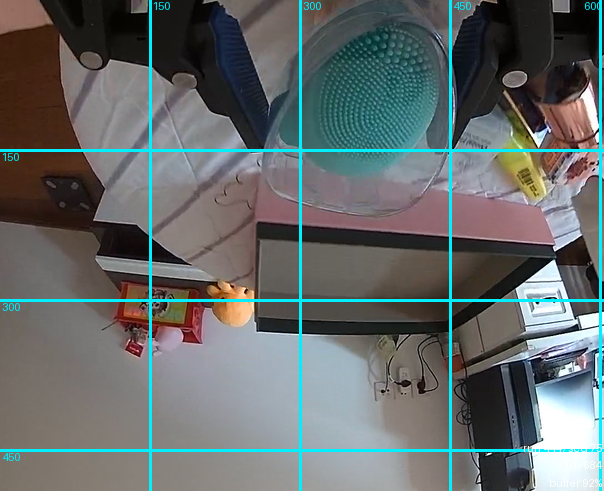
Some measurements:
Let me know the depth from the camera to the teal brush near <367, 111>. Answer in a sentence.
The teal brush near <367, 111> is at a depth of 85 mm.

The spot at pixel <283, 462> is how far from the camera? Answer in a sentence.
The estimated depth of the spot at pixel <283, 462> from the camera is 1172 mm.

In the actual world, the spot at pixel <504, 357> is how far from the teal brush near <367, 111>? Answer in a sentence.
Taking depth into account, the spot at pixel <504, 357> and the teal brush near <367, 111> are 1265 mm apart.

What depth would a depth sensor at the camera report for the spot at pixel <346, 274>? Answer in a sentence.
Along the camera's viewing axis, the spot at pixel <346, 274> is 409 mm out.

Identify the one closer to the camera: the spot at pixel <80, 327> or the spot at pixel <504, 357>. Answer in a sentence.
Out of the spot at pixel <80, 327> and the spot at pixel <504, 357>, closest to the camera is the spot at pixel <504, 357>.

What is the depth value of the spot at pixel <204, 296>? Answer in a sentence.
In this image, the depth of the spot at pixel <204, 296> is roughly 1316 mm.

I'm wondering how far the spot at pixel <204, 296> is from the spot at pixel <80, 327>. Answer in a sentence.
The straight-line distance between the spot at pixel <80, 327> and the spot at pixel <204, 296> is 675 mm.

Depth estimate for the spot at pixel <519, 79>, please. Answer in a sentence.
From the lens, the spot at pixel <519, 79> is about 64 mm away.

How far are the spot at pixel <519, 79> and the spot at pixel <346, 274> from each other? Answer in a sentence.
Measured in 3D, the distance from the spot at pixel <519, 79> to the spot at pixel <346, 274> is 353 mm.

